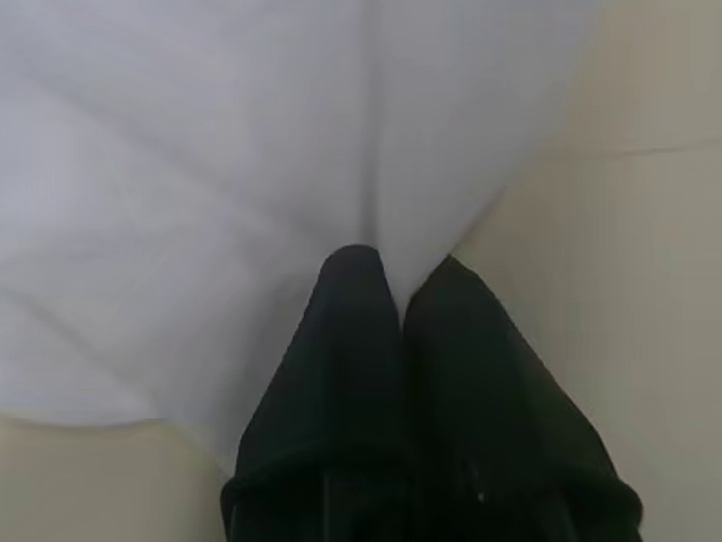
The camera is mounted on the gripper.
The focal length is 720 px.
Q: Checking: how far is the spot at pixel (160,273) from my camera right now?
A: 9.1 centimeters
Q: Checking: how far is the spot at pixel (48,319) from my camera right now?
A: 9.4 centimeters
Q: Checking: how far is the spot at pixel (268,242) from my camera right now?
A: 9.1 centimeters
